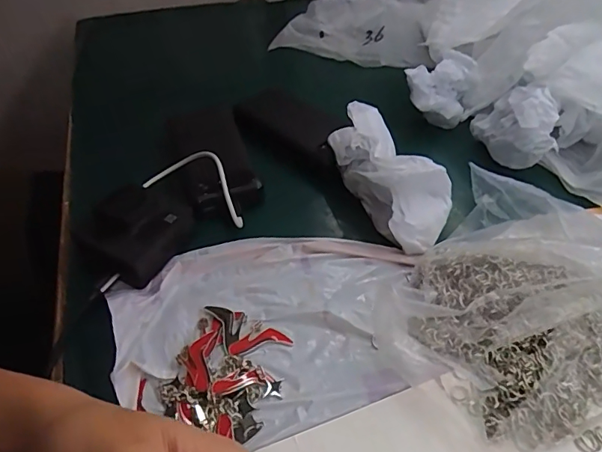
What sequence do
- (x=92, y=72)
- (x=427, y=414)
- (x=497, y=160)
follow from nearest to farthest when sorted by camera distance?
(x=427, y=414)
(x=497, y=160)
(x=92, y=72)

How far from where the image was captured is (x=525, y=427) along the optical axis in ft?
0.965

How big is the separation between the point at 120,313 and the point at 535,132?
1.292ft

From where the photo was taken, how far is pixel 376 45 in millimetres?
650

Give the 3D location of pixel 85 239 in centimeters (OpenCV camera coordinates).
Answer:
(-17.5, 1.1, 37.6)

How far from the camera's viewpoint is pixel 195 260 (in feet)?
1.291

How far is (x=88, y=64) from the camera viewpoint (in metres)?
0.917

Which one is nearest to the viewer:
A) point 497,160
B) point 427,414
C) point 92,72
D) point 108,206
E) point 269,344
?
point 427,414

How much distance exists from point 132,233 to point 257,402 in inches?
6.74

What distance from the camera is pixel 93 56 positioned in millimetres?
898

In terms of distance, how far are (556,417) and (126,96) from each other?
0.978 meters

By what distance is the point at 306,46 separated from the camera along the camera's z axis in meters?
0.673

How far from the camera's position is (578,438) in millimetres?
294

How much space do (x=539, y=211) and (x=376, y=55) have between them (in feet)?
1.082

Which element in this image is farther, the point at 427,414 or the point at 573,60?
the point at 573,60

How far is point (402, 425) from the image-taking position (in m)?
0.304

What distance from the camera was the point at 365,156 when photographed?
0.441 m

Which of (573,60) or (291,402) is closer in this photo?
(291,402)

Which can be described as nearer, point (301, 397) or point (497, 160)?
point (301, 397)

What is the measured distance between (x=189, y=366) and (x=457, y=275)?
215 millimetres

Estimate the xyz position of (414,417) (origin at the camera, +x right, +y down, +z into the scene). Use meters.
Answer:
(0.075, 0.127, 0.308)

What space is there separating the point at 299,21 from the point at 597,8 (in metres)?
0.399

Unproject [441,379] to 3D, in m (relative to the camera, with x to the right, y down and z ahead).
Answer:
(0.098, 0.108, 0.325)
